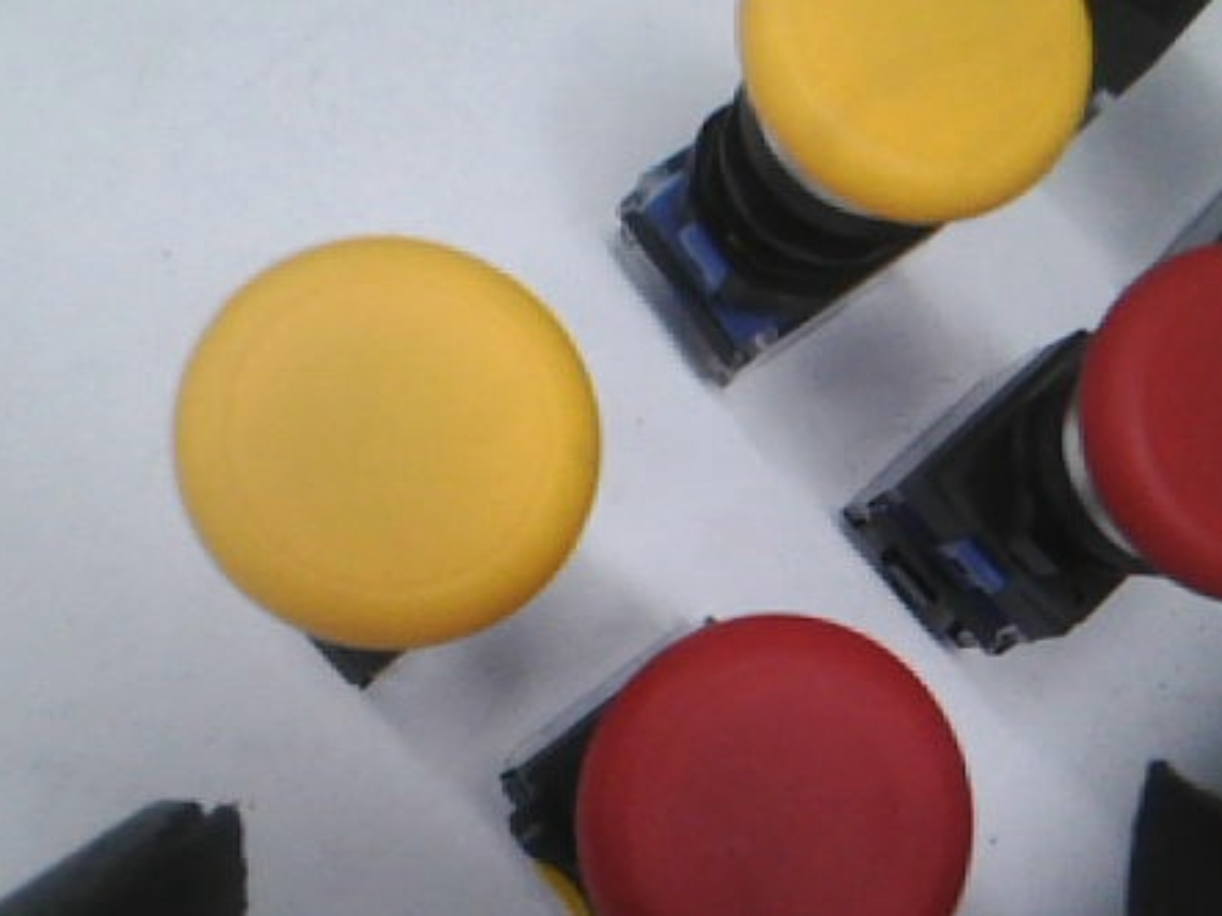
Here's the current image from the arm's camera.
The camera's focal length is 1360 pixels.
- If this photo were rotated 90 degrees counterclockwise, would the yellow button at 387,423 be above or below the red button at 773,782?
= below
- When swapping the red button at 773,782 and the yellow button at 387,423, which object travels toward the left of the frame: the yellow button at 387,423 or the red button at 773,782?
= the red button
- If a printer prints this photo starting from its bottom edge, which of the yellow button at 387,423 or the red button at 773,782 gets printed first?
= the red button
